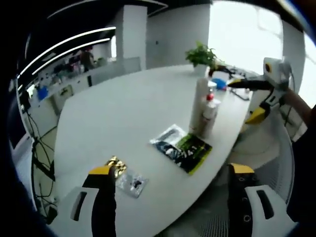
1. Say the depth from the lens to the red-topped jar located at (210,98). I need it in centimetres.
28.7 centimetres
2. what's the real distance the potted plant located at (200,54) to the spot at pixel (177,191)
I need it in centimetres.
111.6 centimetres
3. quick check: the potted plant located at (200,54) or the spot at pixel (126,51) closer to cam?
the potted plant located at (200,54)
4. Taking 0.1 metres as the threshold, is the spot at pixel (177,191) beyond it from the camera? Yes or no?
yes
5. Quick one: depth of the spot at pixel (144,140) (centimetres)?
32.2 centimetres
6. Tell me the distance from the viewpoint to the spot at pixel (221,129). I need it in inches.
14.3 inches
